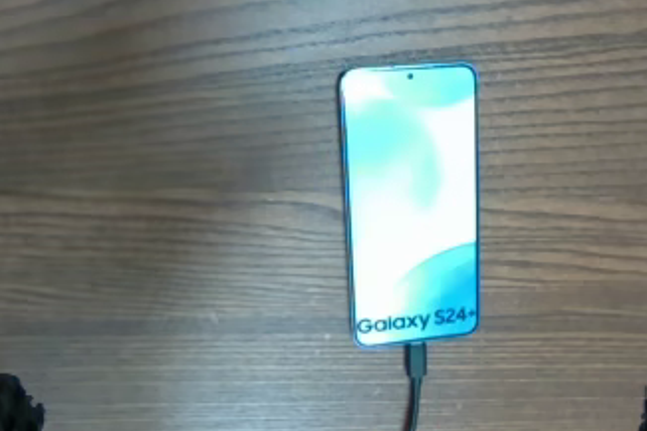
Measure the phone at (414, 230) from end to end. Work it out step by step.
Physical span ≈ 15.6 cm
Edge pixels: (407, 67), (419, 340)
Apparent span = sqrt((419 - 407)^2 + (340 - 67)^2) = 273 px
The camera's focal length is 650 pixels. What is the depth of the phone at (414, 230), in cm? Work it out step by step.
Distance from the camera = focal length * physical span / apparent span = 650 * 15.6 / 273 = 37.1 cm
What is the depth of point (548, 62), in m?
0.363
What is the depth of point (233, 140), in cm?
34.1
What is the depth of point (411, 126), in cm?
34.7
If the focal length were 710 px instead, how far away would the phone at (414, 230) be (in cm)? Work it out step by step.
Distance from the camera = focal length * physical span / apparent span = 710 * 15.6 / 273 = 40.6 cm
